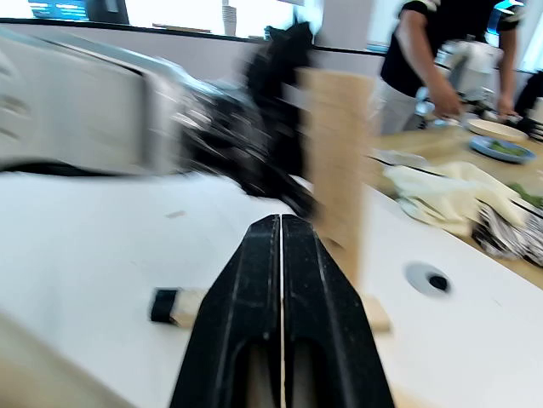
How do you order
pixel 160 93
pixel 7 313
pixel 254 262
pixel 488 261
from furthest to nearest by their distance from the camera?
1. pixel 488 261
2. pixel 7 313
3. pixel 160 93
4. pixel 254 262

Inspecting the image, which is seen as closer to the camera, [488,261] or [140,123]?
[140,123]

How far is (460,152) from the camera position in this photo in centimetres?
87.0

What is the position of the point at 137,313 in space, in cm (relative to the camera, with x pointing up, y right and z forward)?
(-11.4, -13.9, 26.7)

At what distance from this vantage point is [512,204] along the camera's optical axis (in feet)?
1.396

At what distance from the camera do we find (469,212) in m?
0.412

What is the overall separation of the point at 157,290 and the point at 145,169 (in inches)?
7.93

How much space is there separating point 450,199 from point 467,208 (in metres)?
0.031

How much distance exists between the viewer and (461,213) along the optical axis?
41.2 centimetres

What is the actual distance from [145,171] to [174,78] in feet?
0.158

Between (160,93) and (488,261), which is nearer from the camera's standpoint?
(160,93)

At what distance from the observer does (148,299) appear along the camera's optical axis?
283 millimetres

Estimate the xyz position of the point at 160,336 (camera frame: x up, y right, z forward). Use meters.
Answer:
(-0.128, -0.108, 0.248)

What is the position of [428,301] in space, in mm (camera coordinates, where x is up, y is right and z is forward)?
(-121, 193, 311)

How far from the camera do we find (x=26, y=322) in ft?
0.823

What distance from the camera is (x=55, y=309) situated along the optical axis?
0.871 feet

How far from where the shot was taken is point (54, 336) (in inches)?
9.53

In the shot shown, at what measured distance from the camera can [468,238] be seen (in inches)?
16.83

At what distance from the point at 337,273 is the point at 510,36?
141.7 cm

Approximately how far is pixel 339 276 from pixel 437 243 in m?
0.432

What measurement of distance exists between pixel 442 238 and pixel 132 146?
0.469 meters

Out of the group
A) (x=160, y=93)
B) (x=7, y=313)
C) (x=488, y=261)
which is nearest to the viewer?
(x=160, y=93)

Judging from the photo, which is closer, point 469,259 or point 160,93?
point 160,93
